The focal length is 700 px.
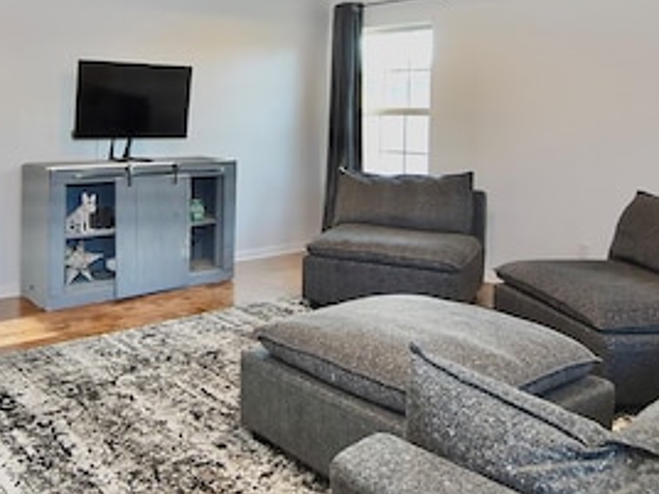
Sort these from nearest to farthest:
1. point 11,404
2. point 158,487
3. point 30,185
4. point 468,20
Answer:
1. point 158,487
2. point 11,404
3. point 30,185
4. point 468,20

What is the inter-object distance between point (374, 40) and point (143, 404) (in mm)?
3984

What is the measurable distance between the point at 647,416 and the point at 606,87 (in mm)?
2922

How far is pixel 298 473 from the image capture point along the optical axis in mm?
2617

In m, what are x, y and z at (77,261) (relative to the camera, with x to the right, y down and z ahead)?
(-1.67, 0.10, 4.44)

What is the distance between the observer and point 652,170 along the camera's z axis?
15.1 ft

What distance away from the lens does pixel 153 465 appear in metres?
2.56

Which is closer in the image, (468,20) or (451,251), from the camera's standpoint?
(451,251)

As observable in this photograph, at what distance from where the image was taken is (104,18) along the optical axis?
15.1ft

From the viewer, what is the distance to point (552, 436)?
4.15ft

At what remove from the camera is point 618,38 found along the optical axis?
4584 mm

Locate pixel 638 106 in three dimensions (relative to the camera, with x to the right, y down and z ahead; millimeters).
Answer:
(1830, -893, 4588)

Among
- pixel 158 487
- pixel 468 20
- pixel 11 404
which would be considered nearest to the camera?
pixel 158 487

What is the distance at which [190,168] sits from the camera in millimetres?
4819

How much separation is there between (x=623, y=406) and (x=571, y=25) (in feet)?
8.31

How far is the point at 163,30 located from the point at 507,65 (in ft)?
8.19

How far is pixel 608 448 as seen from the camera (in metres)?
1.25

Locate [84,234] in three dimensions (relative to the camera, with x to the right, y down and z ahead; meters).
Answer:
(-1.61, -0.08, 4.40)

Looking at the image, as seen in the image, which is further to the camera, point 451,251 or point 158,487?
point 451,251

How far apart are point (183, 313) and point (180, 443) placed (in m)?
1.69

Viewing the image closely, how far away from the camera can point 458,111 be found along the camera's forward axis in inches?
212

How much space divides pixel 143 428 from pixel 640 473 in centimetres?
205

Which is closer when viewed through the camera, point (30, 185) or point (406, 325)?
point (406, 325)
